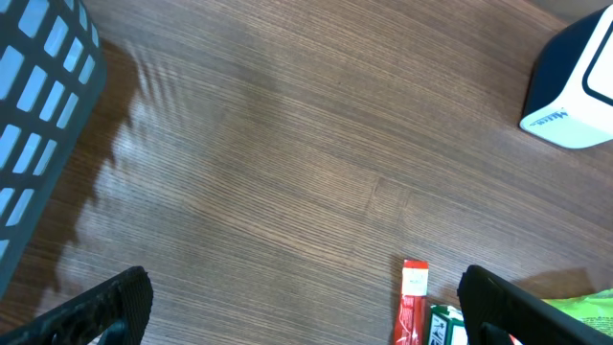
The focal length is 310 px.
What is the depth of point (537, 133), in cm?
35.3
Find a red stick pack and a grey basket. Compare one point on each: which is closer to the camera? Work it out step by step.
Red stick pack: at (412, 310), depth ≈ 29.9 cm
Grey basket: at (52, 61), depth ≈ 19.0 cm
Depths: 19.0 < 29.9
Answer: grey basket
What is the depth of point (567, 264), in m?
0.34
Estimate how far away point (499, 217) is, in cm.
33.7
